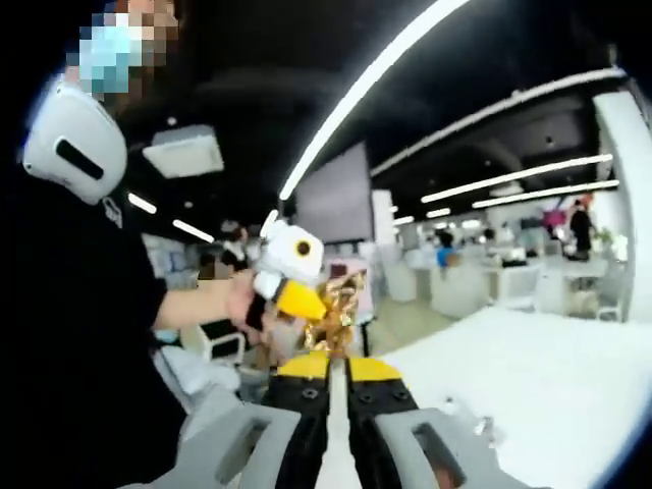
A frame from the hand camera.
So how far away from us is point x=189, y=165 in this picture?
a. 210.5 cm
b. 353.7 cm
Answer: a. 210.5 cm
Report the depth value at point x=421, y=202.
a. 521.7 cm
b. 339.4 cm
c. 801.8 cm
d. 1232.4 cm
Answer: a. 521.7 cm
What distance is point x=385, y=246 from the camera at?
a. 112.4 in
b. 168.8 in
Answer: b. 168.8 in
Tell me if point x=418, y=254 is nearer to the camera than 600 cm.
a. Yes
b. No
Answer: a. Yes
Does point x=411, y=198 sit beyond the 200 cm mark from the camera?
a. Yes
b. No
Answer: a. Yes
